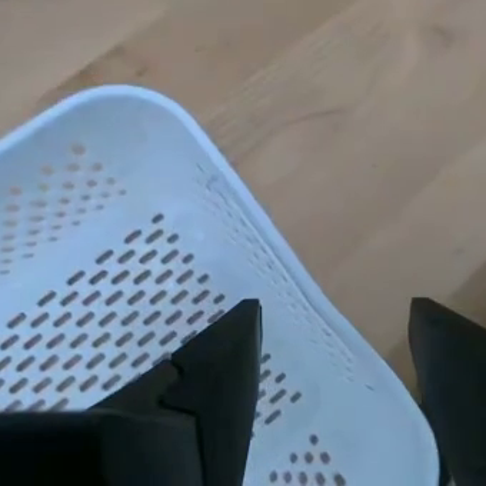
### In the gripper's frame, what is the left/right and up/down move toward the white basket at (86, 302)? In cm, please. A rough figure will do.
Left by 9 centimetres, down by 4 centimetres.

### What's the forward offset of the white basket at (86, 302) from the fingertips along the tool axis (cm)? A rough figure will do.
7 centimetres.

